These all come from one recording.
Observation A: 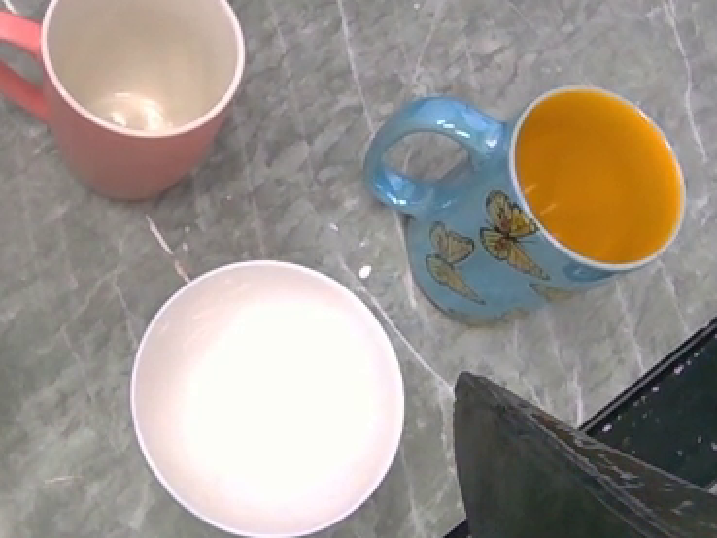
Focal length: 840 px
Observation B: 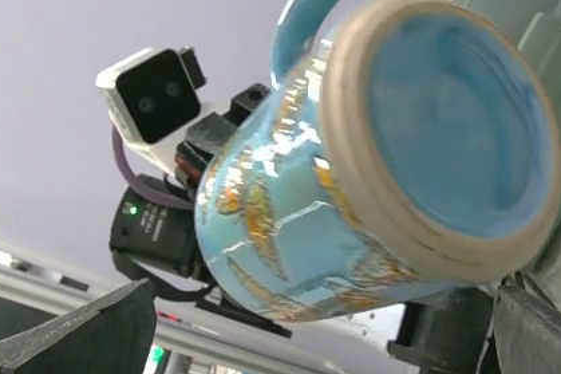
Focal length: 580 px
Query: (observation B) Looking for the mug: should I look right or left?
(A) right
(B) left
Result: A
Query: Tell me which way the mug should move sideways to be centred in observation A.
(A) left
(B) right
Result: B
